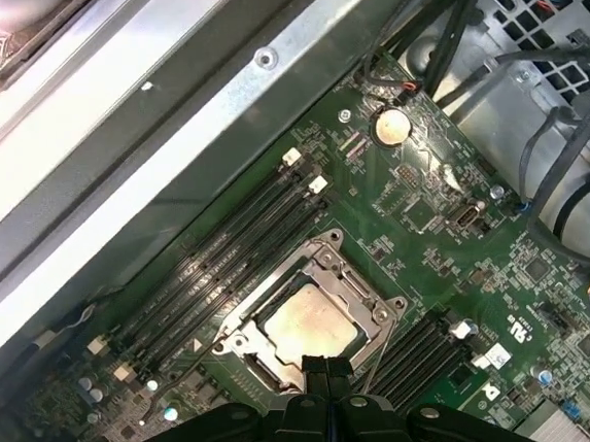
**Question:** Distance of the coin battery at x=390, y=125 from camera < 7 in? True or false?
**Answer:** false

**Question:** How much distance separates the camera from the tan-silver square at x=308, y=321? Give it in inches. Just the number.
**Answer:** 9.3

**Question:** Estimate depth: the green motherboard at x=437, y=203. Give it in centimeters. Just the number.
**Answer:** 24.1

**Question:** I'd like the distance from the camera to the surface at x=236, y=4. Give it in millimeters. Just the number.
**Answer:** 85

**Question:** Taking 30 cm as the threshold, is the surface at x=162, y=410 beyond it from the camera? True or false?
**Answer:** false

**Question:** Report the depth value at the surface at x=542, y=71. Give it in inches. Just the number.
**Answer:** 9.5

